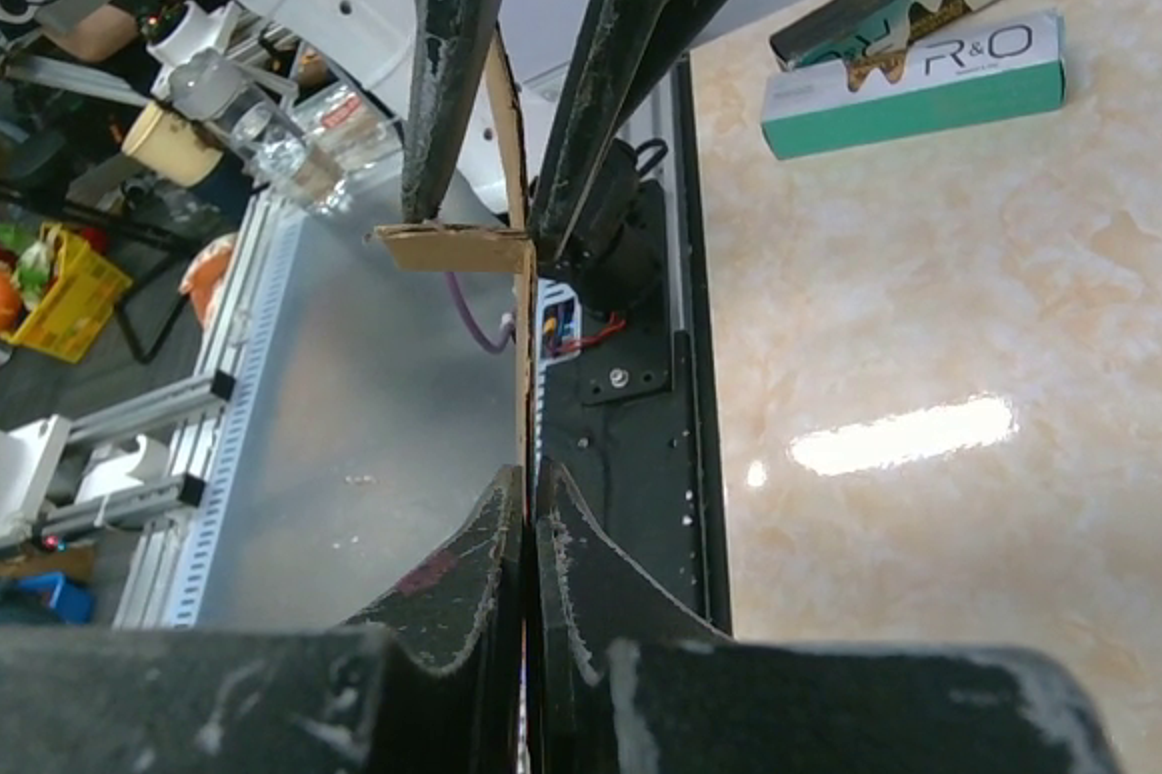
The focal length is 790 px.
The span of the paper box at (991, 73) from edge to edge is 5.6 centimeters.
